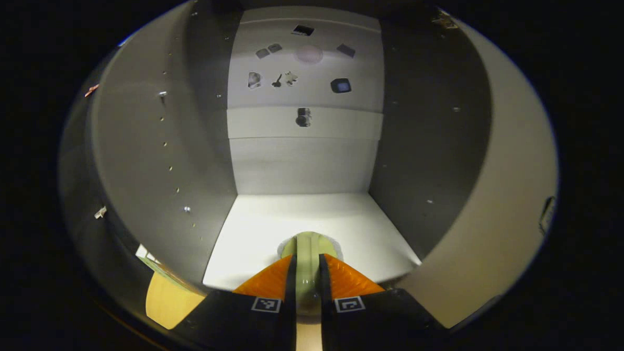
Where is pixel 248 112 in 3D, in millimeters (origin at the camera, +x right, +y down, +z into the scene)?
(-139, -161, 330)

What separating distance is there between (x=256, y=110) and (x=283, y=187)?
0.758ft

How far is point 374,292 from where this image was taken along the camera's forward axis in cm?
6.5

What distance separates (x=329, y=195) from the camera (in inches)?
17.90

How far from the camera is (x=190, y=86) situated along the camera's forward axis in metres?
0.16

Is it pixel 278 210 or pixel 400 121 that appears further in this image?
pixel 278 210

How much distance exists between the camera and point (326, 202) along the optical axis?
42.9 cm

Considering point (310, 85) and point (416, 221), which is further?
point (310, 85)

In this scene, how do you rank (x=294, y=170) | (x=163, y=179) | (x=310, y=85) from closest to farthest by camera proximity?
(x=163, y=179)
(x=310, y=85)
(x=294, y=170)

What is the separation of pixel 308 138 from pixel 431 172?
0.27 metres

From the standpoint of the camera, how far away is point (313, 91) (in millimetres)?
330

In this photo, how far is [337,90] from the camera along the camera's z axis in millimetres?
334

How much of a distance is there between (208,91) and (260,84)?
5.14 inches

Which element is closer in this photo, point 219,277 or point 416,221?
point 219,277

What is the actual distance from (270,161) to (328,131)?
161 millimetres

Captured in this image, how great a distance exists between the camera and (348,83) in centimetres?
32.8

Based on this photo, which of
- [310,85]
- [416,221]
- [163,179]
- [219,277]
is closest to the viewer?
[163,179]

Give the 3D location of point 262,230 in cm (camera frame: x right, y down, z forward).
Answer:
(-10.1, 12.9, 31.5)

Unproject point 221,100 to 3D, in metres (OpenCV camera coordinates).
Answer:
(-0.183, -0.176, 0.273)

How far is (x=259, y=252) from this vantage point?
0.857 ft

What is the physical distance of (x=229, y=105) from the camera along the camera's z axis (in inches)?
12.38

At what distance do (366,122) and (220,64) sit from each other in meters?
0.36

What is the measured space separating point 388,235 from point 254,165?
36.0 centimetres
